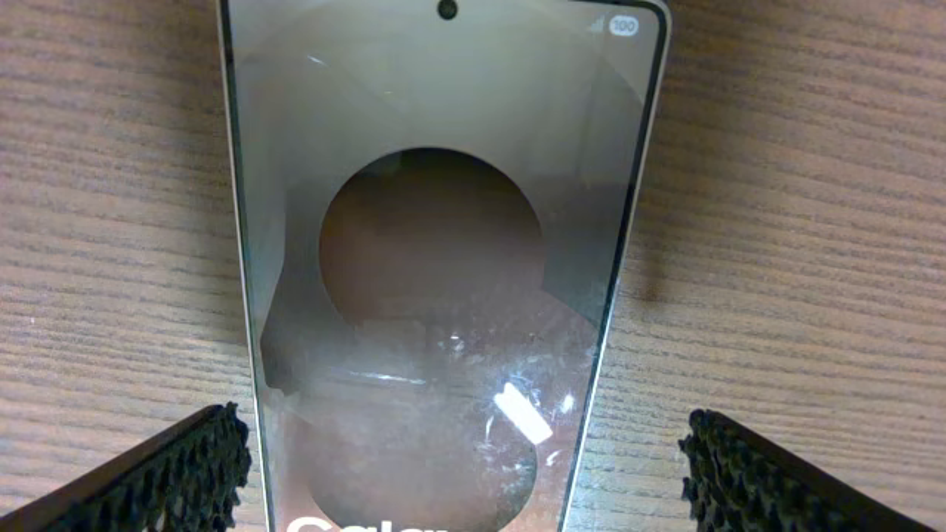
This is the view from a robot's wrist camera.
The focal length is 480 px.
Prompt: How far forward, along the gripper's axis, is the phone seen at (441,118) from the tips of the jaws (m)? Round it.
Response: 0.02 metres

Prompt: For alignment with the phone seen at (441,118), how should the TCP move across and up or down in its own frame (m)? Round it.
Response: Left by 0.01 metres, up by 0.06 metres

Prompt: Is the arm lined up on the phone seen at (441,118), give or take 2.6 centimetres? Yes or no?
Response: No

